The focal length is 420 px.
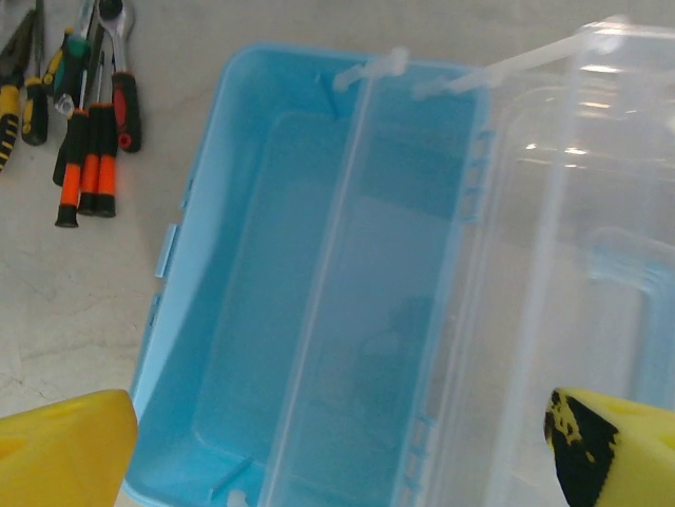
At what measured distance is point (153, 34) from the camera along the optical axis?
0.350m

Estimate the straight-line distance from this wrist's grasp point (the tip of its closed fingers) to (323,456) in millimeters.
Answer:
200

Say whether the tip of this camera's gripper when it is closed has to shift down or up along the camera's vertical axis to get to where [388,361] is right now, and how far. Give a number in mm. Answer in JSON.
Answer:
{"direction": "down", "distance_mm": 34}

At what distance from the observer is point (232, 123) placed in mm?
260

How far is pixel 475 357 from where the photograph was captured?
0.858 feet

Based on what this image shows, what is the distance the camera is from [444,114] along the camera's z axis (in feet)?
0.710

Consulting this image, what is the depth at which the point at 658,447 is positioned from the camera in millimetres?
64

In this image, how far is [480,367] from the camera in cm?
26.0

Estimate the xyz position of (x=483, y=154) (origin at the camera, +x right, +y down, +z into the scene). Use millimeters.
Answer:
(77, -51, 212)

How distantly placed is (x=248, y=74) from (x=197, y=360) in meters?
0.189

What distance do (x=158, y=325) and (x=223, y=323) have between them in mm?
66

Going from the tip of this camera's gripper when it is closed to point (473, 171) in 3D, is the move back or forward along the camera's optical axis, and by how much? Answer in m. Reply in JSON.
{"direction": "forward", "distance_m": 0.116}

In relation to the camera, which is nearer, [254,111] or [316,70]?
[316,70]

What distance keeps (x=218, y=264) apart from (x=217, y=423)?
109mm

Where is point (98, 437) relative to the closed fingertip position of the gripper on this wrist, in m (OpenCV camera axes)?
(-0.047, 0.001, -0.012)

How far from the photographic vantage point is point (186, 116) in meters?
0.331

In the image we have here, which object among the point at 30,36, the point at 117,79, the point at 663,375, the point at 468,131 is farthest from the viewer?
the point at 30,36

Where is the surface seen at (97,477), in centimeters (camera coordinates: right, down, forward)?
(-4.6, 4.4, 8.0)

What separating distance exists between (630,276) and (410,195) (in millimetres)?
142

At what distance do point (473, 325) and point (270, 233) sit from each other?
151mm

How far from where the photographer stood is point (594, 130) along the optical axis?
268 mm

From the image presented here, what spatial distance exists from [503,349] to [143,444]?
0.223 metres

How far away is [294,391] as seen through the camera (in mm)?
183

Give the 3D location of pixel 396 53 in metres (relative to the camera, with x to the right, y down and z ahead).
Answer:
(0.031, -0.099, 0.202)

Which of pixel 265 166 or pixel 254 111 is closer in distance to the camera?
pixel 254 111

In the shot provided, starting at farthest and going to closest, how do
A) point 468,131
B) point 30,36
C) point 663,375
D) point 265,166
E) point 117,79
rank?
point 30,36
point 117,79
point 265,166
point 663,375
point 468,131

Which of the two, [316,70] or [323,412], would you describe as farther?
[323,412]
